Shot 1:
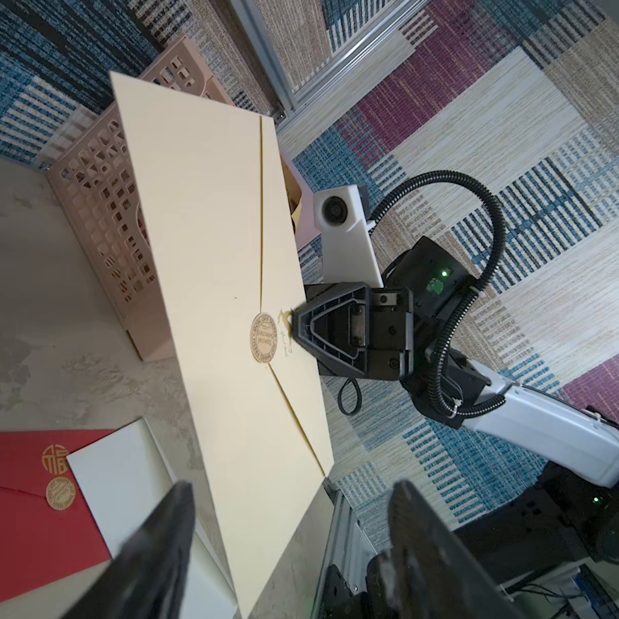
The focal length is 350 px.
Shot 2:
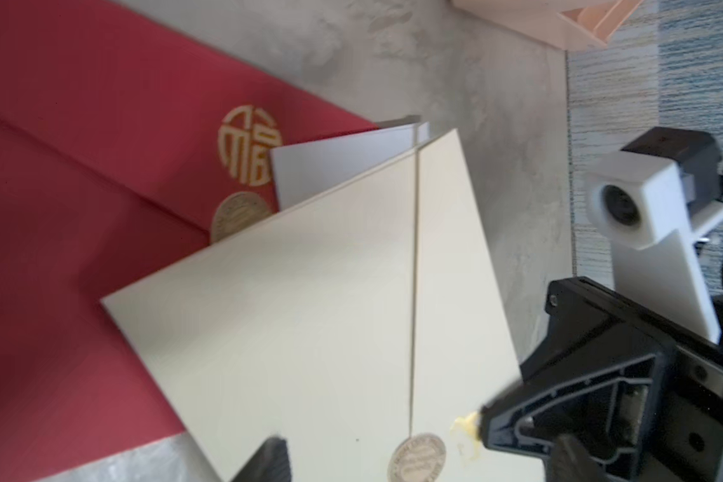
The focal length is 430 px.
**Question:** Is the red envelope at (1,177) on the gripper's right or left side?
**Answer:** left

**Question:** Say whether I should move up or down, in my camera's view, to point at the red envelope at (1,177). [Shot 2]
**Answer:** up

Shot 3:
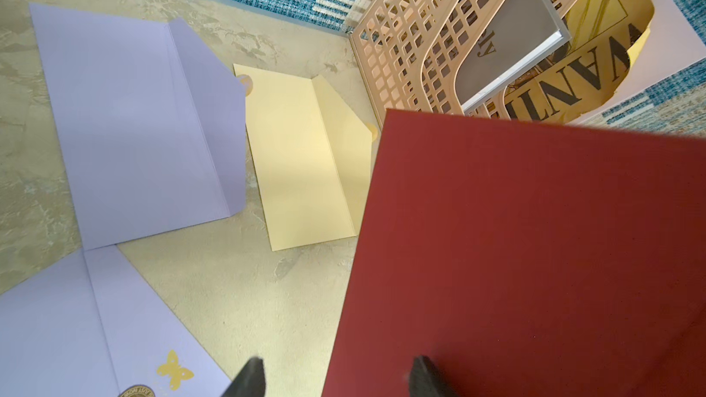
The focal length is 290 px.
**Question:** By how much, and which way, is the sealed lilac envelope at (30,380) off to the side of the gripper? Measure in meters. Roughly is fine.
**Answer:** left: 0.19

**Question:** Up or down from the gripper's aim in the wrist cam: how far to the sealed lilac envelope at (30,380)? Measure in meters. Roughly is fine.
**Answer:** down: 0.08

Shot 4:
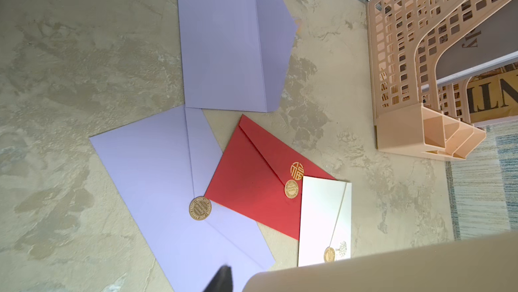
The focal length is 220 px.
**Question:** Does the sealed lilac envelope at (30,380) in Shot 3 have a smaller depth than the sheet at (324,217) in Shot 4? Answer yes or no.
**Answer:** yes

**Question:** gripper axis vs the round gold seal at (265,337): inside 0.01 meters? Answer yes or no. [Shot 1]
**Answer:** no

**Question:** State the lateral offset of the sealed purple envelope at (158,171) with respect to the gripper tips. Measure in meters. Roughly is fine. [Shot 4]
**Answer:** left: 0.13

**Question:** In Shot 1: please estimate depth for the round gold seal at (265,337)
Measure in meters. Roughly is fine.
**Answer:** 0.19

